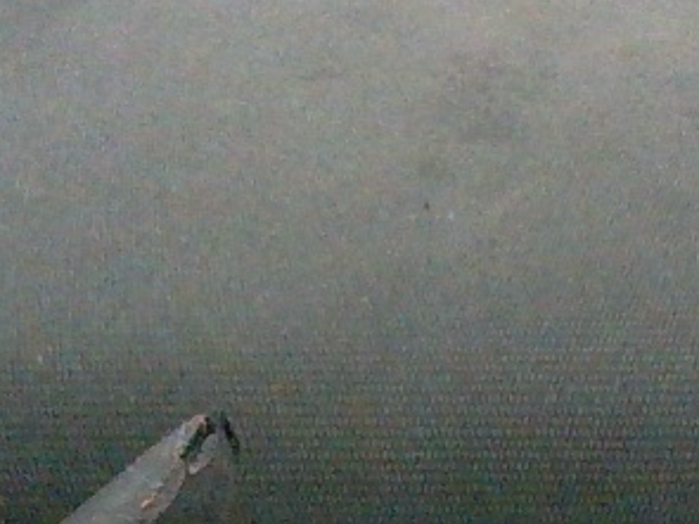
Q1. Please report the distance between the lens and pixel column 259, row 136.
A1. Looks like 0.323m.

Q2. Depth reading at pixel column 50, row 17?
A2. I'd estimate 0.435m.

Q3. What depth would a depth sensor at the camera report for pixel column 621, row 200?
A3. It's 0.270m away.

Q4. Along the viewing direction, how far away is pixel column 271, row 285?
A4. 0.251m.

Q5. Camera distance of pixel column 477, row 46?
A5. Roughly 0.383m.

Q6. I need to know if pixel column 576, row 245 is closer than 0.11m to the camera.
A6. no

